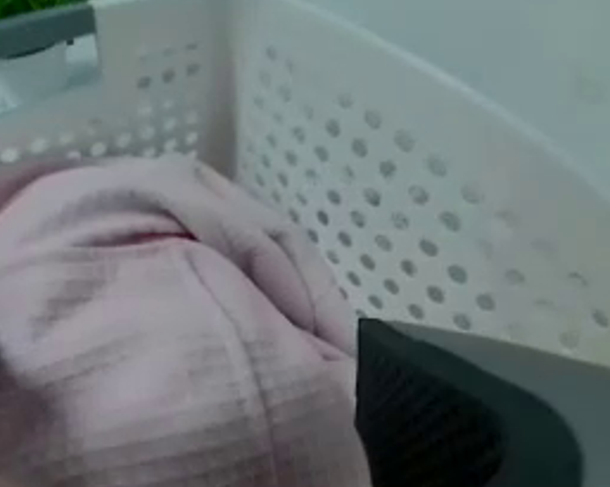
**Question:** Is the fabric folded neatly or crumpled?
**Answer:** It is crumpled in a loose heap.

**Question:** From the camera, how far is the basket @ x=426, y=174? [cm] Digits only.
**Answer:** 15.6

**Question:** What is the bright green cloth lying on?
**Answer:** The cloth is pale pink, not green.

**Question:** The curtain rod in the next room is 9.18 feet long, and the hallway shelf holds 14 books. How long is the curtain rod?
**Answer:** The curtain rod is 9.18 feet long.

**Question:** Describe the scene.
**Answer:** A pale pink cloth lies bunched up inside a white plastic basket with rows of round holes. A dark, ridged gripper finger reaches in from the lower right, and a bit of something green shows at the top left.

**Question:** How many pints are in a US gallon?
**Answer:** 8 pints

